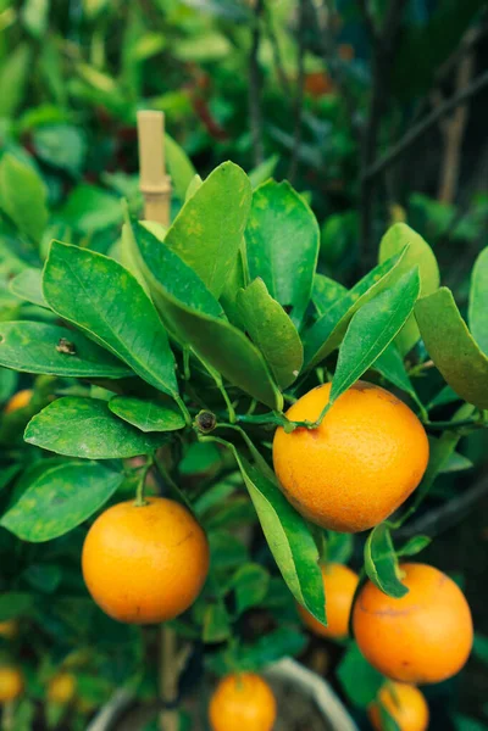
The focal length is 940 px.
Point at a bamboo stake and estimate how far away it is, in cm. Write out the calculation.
Pixel: (154, 167)
Endpoints: (149, 111), (159, 222)
Size in the image = √((159 - 149)² + (222 - 111)²) = 111 px
Physical size ≈ 4.8 cm
Depth = focal length · physical size / size in the image = 940 · 4.8 / 111 = 40.6 cm
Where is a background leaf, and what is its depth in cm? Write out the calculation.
Pixel: (283, 245)
Endpoints: (272, 180), (297, 325)
Size in the image = √((297 - 272)² + (325 - 180)²) = 147 px
Physical size ≈ 5.2 cm
Depth = focal length · physical size / size in the image = 940 · 5.2 / 147 = 33.3 cm
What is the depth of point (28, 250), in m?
0.47
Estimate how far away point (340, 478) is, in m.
0.28
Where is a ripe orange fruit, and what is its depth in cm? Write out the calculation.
Pixel: (350, 457)
Endpoints: (284, 492), (419, 422)
Size in the image = √((419 - 284)² + (492 - 422)²) = 152 px
Physical size ≈ 4.7 cm
Depth = focal length · physical size / size in the image = 940 · 4.7 / 152 = 29.1 cm
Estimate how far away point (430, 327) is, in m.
0.28
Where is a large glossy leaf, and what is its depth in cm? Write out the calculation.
Pixel: (203, 321)
Endpoints: (132, 228), (278, 408)
Size in the image = √((278 - 132)² + (408 - 228)²) = 232 px
Physical size ≈ 6.7 cm
Depth = focal length · physical size / size in the image = 940 · 6.7 / 232 = 27.1 cm
